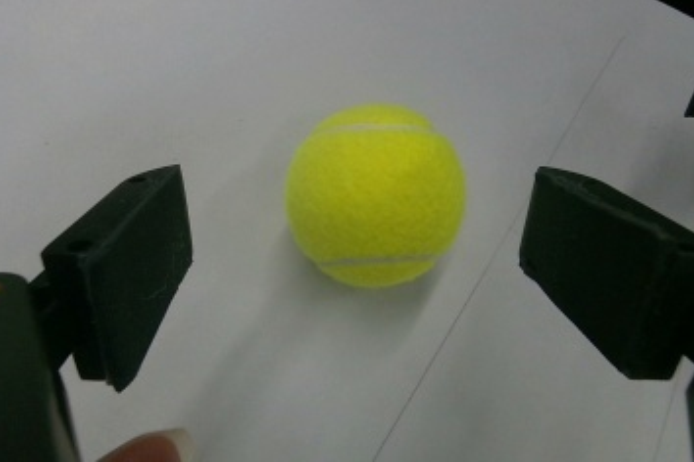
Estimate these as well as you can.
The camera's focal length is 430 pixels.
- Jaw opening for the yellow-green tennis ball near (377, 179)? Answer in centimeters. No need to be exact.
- Approx. 6 centimeters.
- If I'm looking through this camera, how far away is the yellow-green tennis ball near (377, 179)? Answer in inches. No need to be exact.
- Approx. 5 inches.
